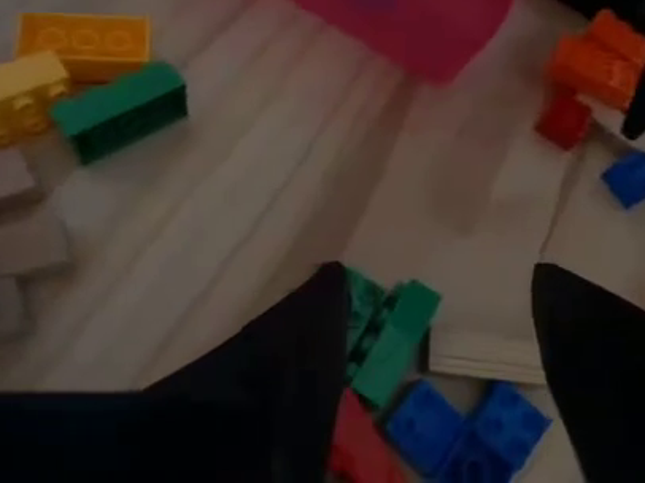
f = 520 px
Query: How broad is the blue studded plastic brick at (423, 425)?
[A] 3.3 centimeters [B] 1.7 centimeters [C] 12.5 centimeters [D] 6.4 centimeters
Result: A
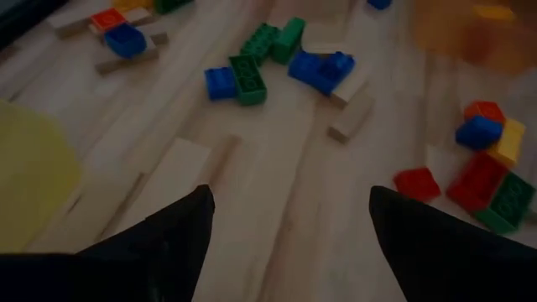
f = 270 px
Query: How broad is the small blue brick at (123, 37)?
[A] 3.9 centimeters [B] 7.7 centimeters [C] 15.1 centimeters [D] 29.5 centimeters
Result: A
